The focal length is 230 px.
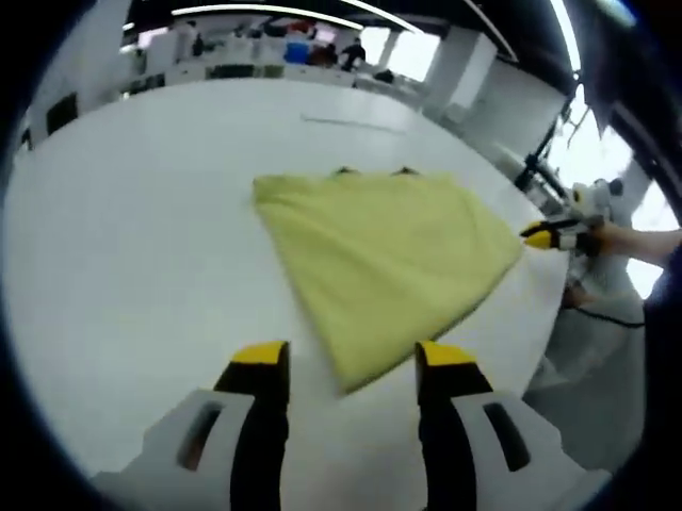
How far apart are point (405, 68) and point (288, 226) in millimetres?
5793

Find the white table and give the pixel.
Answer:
(139, 234)

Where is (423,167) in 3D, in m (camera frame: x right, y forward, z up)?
(0.145, 0.413, 0.163)

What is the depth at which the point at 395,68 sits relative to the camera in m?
4.118

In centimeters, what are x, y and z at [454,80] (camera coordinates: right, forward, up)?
(191.6, 296.8, 311.7)

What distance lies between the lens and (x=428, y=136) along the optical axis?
0.634 m

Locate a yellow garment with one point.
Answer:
(383,250)

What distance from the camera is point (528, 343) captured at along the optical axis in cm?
19.1

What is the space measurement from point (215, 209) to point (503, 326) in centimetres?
32.3

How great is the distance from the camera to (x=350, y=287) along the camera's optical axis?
17.5cm

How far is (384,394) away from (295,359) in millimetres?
63

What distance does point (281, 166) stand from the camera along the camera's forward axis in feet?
0.876

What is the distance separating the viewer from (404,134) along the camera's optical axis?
0.548 meters

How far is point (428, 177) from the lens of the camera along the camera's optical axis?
0.367m

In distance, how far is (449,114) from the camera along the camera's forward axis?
2935 millimetres

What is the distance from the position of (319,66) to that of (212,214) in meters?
2.439

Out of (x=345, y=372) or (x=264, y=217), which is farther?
(x=264, y=217)

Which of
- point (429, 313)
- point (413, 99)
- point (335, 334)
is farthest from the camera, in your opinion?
point (413, 99)
